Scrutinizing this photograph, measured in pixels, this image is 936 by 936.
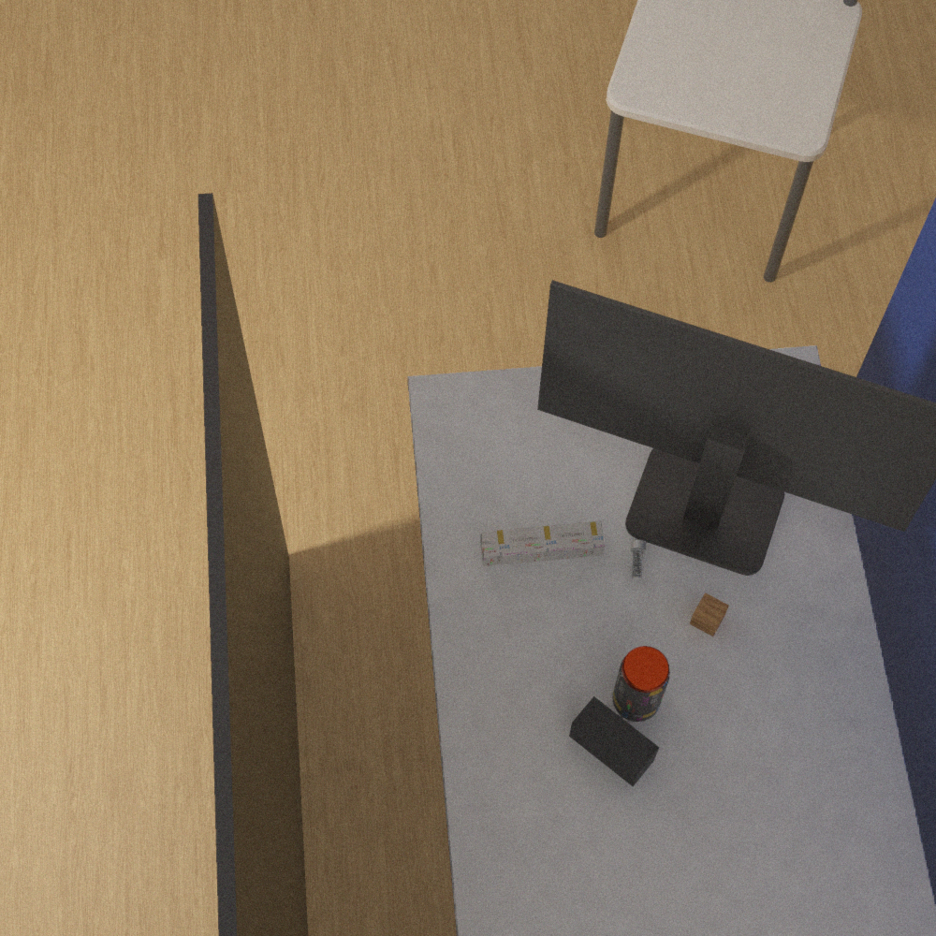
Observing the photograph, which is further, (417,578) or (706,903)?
(417,578)

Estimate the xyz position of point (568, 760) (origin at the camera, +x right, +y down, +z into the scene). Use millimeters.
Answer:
(146, 425, 2465)

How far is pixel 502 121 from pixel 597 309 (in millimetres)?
1709

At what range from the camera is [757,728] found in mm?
2489

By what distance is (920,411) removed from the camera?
7.149ft

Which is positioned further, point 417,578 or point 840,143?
point 840,143

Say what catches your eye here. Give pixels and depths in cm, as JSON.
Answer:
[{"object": "jar", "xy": [640, 683], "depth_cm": 236.8}]

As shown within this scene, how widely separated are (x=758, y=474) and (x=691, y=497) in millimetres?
125

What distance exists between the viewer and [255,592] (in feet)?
8.10

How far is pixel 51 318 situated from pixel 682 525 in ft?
5.31

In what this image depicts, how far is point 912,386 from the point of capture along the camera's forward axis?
2615mm

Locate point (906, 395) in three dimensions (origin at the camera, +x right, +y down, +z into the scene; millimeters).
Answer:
(560, -93, 2167)

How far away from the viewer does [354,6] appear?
3996mm

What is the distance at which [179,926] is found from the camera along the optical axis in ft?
10.01

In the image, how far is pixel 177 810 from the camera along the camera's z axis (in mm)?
3145

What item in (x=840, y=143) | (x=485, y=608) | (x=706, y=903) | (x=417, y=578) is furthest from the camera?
(x=840, y=143)

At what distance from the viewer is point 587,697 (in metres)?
2.51

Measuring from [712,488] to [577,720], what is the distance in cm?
39.8
